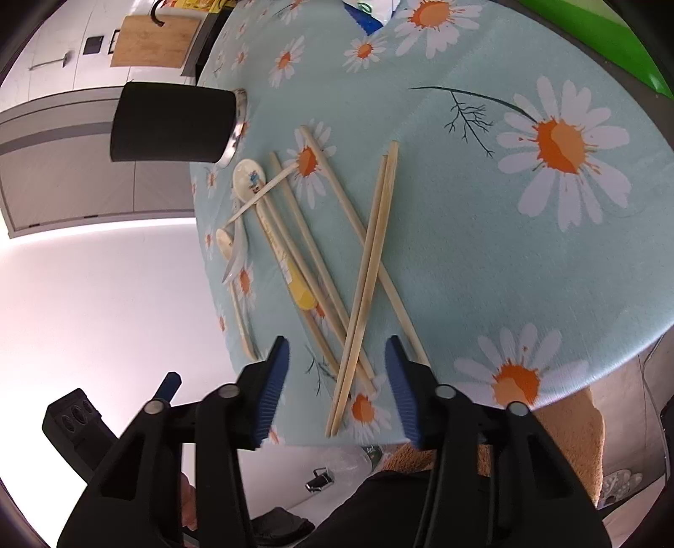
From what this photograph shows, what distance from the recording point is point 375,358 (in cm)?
14.3

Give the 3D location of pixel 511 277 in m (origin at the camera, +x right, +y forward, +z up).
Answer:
(0.070, 0.084, 0.001)

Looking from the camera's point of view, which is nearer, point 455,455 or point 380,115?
point 455,455

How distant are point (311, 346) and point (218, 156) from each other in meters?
0.268

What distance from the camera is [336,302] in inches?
6.28

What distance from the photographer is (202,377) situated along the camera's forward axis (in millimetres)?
1264

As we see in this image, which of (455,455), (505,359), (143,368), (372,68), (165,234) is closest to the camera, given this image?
(455,455)

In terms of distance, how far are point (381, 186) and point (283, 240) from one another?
9.4 centimetres

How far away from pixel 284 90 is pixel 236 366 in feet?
1.137

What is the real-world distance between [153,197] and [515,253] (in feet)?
5.852

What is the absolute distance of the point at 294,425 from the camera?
9.12 inches

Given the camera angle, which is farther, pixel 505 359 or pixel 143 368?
pixel 143 368

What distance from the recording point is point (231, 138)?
0.875 ft

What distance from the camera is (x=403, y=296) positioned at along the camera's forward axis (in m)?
0.125

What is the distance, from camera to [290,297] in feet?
0.673

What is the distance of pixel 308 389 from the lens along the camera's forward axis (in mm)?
201

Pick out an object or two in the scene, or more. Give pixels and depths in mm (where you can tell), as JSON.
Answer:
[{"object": "yellow-handled spoon", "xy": [303, 291], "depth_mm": 176}, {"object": "black utensil holder", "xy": [168, 122], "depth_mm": 206}, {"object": "wooden cutting board", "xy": [153, 39]}]

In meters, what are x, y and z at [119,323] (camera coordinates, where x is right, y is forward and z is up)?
(-1.220, 1.077, -0.247)
